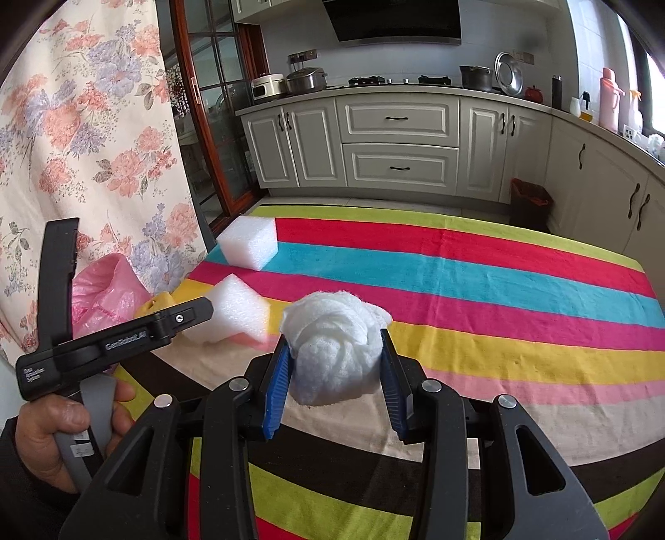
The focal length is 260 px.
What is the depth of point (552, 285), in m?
0.237
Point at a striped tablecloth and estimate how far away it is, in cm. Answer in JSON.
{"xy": [498, 332], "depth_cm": 21.4}
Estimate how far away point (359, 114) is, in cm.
133.2
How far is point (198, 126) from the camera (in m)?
1.434
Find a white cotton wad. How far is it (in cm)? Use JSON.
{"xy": [332, 348], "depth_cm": 10.0}
